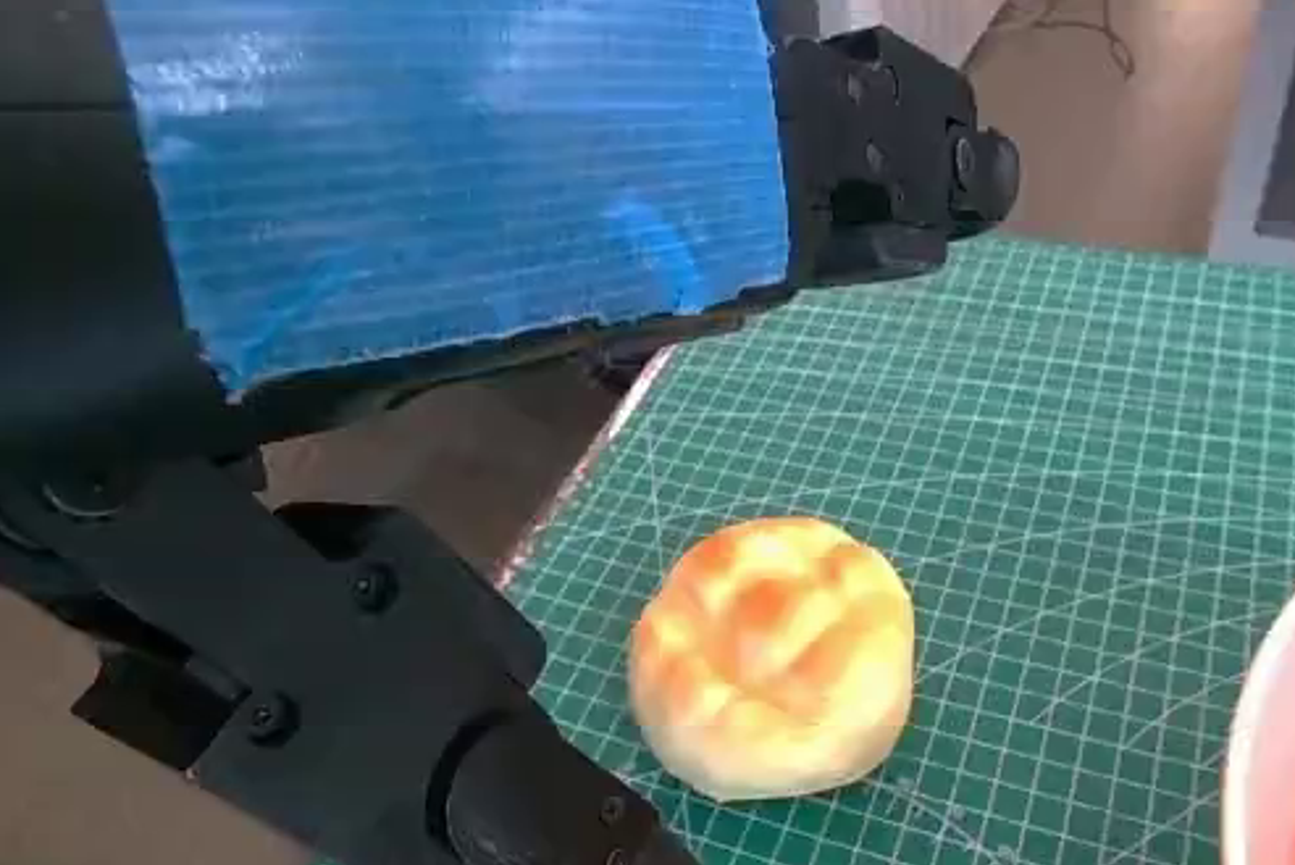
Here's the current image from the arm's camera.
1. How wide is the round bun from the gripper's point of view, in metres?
0.075 meters
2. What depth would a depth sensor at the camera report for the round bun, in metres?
0.257 meters
